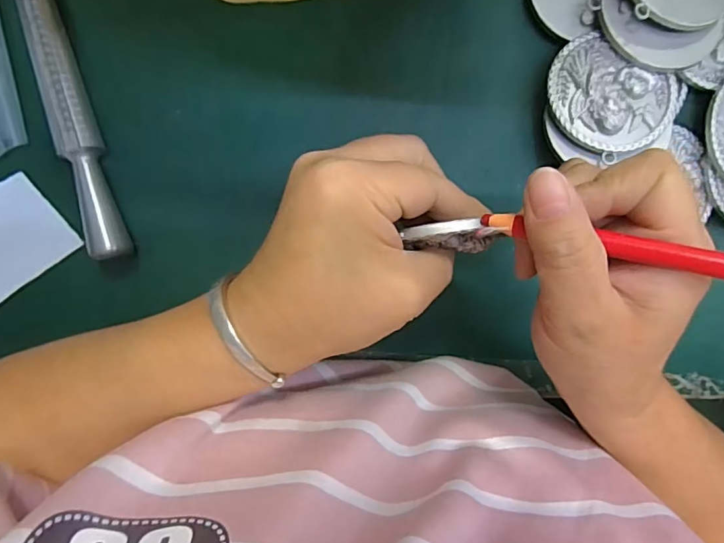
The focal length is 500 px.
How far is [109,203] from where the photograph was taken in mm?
298

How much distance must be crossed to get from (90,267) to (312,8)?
0.656ft

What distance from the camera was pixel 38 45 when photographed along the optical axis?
28.7cm

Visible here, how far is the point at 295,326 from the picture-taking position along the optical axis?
188 mm

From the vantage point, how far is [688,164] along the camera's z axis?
30.7 cm

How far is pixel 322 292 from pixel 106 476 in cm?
9.4

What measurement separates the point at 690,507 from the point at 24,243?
1.248 ft

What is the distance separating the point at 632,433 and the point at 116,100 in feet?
1.058

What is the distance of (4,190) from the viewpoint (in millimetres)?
303

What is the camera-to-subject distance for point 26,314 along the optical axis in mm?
311

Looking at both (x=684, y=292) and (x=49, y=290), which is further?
(x=49, y=290)

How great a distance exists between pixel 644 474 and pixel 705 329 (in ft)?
0.517

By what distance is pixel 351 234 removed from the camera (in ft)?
0.594

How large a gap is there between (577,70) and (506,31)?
53mm

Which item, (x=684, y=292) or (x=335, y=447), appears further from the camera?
(x=335, y=447)

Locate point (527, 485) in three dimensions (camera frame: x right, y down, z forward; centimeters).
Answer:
(7.1, 9.2, 20.9)

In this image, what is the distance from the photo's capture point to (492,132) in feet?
1.025

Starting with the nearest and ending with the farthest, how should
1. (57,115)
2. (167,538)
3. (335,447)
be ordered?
(167,538)
(335,447)
(57,115)

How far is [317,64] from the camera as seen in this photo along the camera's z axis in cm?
30.6

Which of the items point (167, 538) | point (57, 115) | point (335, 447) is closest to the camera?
point (167, 538)

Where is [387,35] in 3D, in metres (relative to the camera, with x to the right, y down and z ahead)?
(0.016, -0.138, 0.299)

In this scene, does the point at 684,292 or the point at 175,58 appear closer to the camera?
the point at 684,292

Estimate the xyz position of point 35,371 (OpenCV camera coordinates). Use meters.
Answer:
(-0.134, 0.042, 0.218)
